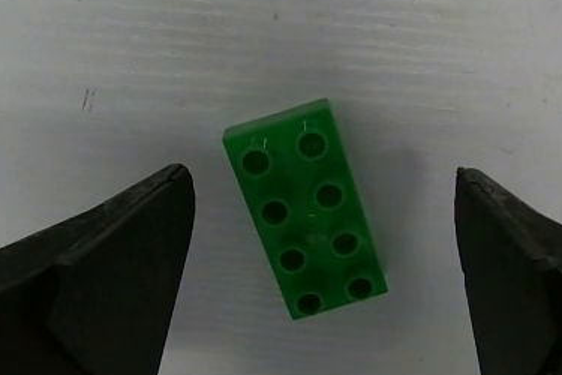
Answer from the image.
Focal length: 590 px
- teleop check: sideways distance from claw to the small green brick @ 288,161?
- 0.4 inches to the left
- Estimate how far from the lens the small green brick @ 288,161 is.
- approximately 6.5 inches
